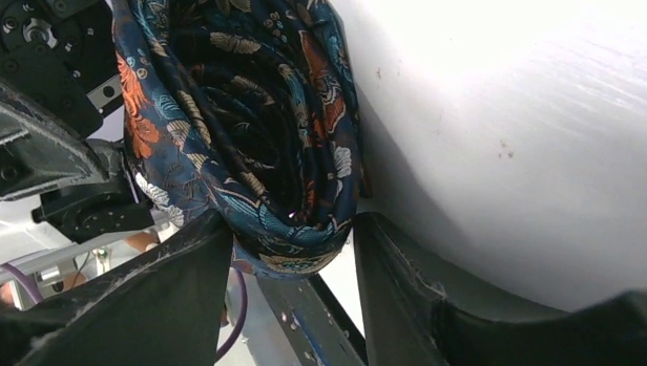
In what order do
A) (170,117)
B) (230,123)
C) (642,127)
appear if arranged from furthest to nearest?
(230,123), (170,117), (642,127)

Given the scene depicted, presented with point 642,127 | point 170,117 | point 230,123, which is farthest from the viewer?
point 230,123

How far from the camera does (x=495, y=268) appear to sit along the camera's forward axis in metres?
0.111

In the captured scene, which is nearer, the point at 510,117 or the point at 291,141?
the point at 510,117

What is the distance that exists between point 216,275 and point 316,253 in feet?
0.093

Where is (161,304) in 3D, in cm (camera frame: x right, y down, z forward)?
(-2.7, 2.0, 7.6)

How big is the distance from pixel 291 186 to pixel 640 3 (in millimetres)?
94

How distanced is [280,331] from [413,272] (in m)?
0.364

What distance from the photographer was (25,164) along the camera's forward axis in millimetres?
192

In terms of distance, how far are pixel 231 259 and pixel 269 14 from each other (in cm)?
7.7

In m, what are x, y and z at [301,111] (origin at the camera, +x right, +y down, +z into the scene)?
(-0.006, -0.021, 0.132)

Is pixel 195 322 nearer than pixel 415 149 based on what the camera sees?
Yes

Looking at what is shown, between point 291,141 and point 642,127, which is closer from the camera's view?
point 642,127

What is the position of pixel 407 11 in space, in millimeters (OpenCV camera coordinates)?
(20, -41, 106)

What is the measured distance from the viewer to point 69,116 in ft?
0.701

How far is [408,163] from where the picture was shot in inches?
5.12

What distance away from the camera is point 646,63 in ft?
0.210

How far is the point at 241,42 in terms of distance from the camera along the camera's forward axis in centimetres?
13.8

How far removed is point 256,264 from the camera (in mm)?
132

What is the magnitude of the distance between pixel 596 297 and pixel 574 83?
0.041 metres

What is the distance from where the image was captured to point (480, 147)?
0.330 ft

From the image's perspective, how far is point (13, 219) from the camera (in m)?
0.360
